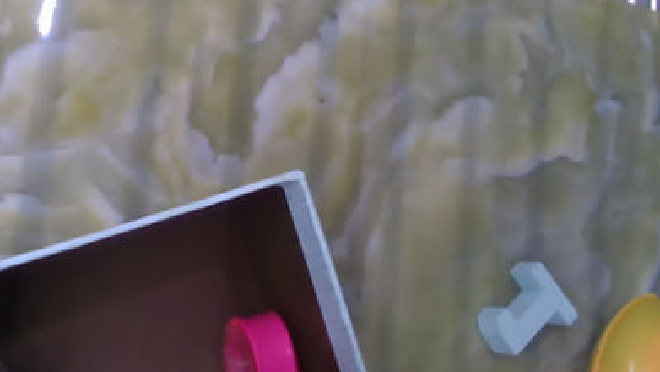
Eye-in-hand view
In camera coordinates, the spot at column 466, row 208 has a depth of 37.0 cm.
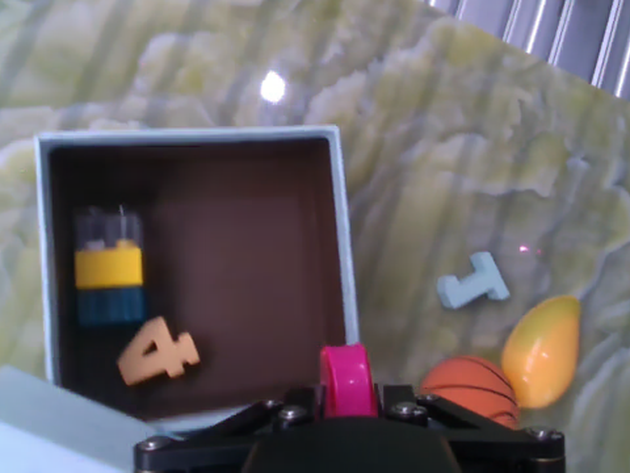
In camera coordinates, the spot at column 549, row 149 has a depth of 41.6 cm.
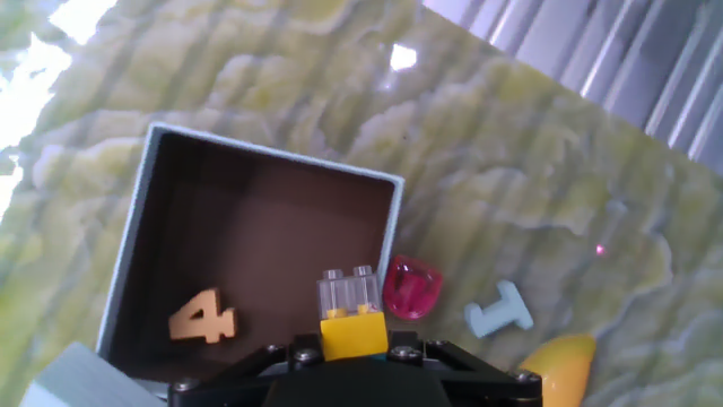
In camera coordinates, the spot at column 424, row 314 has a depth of 36.4 cm.
